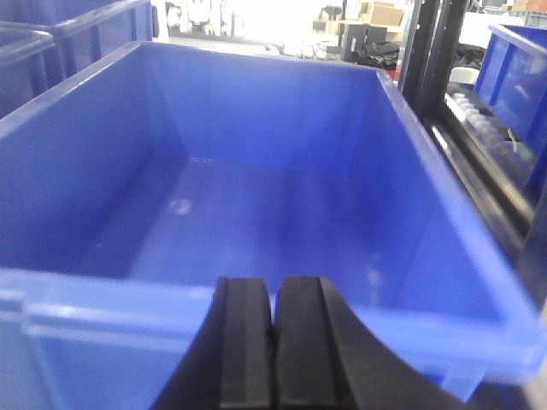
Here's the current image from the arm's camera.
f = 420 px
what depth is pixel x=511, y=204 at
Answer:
64 cm
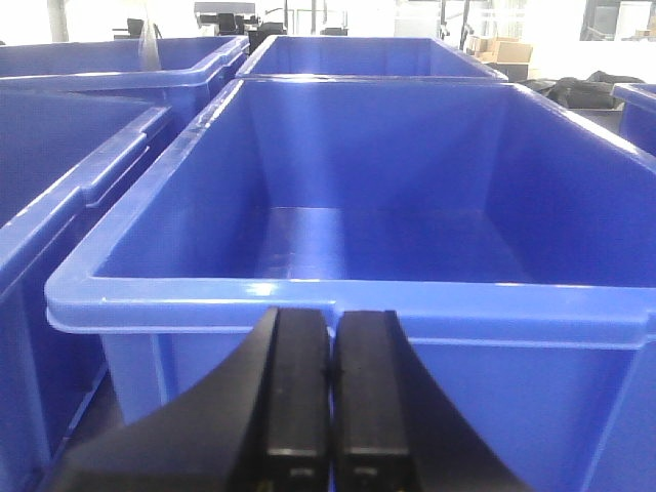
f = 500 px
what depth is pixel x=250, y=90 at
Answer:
60 cm
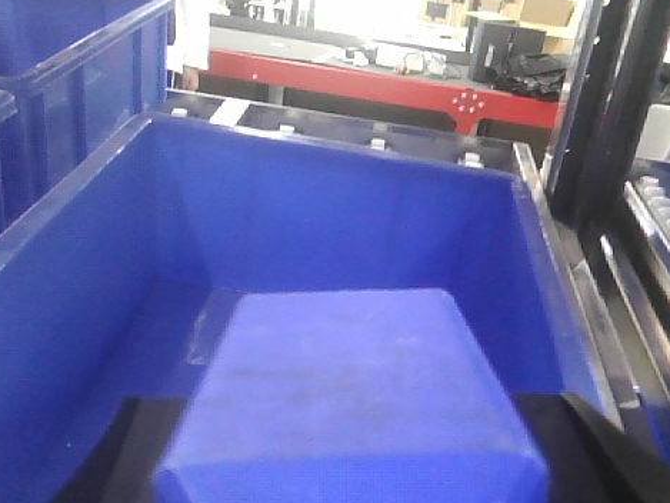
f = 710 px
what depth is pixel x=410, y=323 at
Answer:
10 cm
